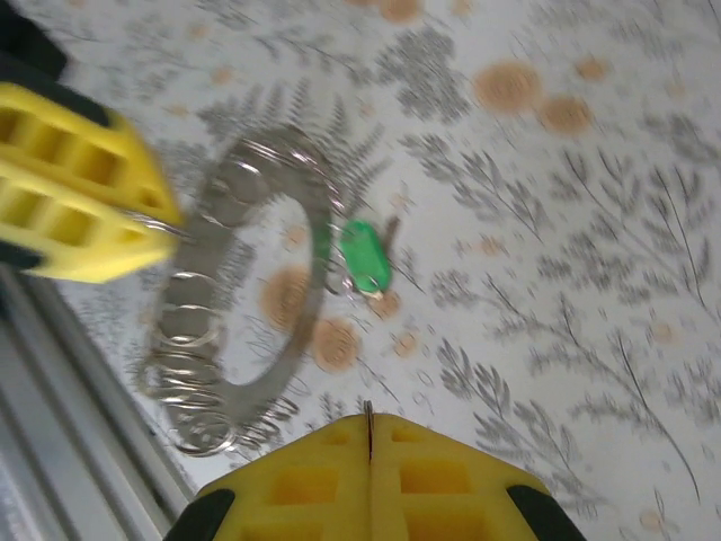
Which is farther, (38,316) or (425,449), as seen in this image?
(38,316)

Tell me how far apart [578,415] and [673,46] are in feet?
0.77

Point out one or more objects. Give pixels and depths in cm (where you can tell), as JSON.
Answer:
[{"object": "green-tagged key", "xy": [364, 257], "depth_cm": 26.4}, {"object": "keyring", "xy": [295, 327]}]

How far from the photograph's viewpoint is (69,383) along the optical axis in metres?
0.29

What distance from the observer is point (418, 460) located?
0.07 metres

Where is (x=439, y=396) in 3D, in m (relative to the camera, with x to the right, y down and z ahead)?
(0.041, 0.068, 0.236)

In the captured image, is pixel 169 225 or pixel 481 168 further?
pixel 481 168

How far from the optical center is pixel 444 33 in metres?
0.31

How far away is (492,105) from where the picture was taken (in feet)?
0.93

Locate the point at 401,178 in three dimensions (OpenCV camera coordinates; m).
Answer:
(0.024, -0.058, 0.280)

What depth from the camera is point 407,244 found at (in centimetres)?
26.6

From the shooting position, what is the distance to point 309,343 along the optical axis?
0.26 meters

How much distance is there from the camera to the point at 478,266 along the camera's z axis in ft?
0.83

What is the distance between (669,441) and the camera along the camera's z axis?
20.8cm

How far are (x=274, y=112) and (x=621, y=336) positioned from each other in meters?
0.26

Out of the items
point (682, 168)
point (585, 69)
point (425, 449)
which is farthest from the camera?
point (585, 69)

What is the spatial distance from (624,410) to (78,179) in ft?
0.81

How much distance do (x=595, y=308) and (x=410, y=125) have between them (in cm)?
15.9
